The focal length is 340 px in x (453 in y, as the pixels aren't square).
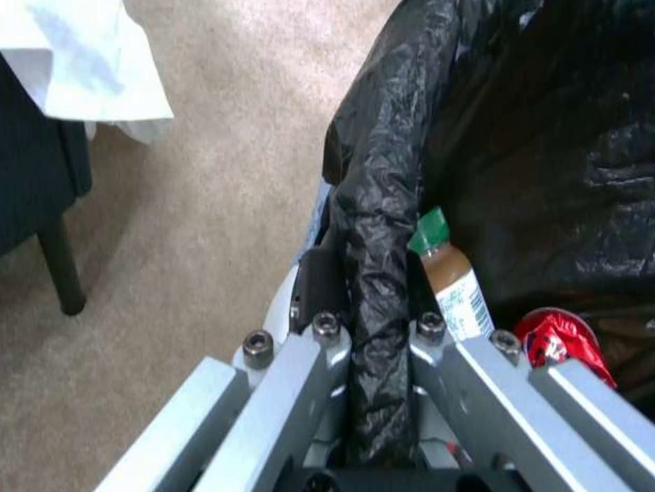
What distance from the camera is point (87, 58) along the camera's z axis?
0.221 metres

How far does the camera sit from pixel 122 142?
547mm

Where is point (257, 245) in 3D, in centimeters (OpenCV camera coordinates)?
(-11.8, -0.1, 57.7)

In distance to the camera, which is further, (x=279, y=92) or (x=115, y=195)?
(x=279, y=92)

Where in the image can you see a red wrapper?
[559, 339]

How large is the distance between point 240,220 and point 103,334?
234mm

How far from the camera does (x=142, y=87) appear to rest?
0.279 m

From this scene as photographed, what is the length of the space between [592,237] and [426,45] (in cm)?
14.8

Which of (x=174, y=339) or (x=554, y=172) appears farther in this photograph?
(x=174, y=339)

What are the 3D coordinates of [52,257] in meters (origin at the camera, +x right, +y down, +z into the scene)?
(-0.291, 0.009, 0.357)

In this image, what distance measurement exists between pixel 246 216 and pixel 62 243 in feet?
0.910

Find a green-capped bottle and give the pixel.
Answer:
(450, 279)

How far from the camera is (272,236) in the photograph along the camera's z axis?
59.6 cm

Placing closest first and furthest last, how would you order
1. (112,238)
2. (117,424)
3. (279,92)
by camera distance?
(117,424)
(112,238)
(279,92)

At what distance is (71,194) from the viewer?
29.6cm

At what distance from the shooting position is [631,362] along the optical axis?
19.4 centimetres

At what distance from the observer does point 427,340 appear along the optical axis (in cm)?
9.5

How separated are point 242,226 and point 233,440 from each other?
0.535 m

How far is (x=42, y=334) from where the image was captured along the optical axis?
16.25 inches

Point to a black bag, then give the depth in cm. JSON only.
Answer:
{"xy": [550, 132], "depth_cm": 18.5}
